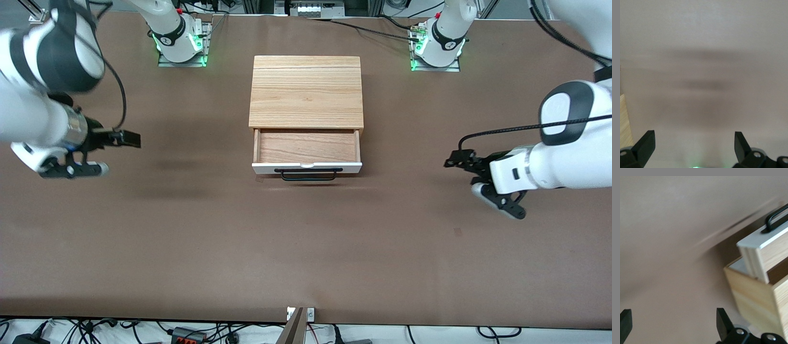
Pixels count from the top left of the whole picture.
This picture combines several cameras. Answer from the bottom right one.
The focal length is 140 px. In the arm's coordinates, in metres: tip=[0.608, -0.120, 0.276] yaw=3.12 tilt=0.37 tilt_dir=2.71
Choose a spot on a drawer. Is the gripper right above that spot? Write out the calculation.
Drawer: pixel (777, 246)
Going straight down, the gripper lands at: (648, 257)
Gap right in the image ≈ 0.318 m
Gap up in the image ≈ 0.034 m
Image right, in the arm's axes = (cos(yaw), sin(yaw)) = (cos(3.12), sin(3.12)) = (-1.000, 0.022)
Image up, in the arm's axes = (-sin(yaw), cos(yaw)) = (-0.022, -1.000)
Move = gap right × image right + gap up × image up = 0.318 × (-1.000, 0.022) + 0.034 × (-0.022, -1.000) = (-0.319, -0.027) m
Target = tip + move = (0.608, -0.120) + (-0.319, -0.027) = (0.289, -0.147) m
Distance to move = √((-0.319)² + (-0.027)²) = 0.320 m
Lined up (within 0.02 m)? 0.320 ≥ 0.02, so no
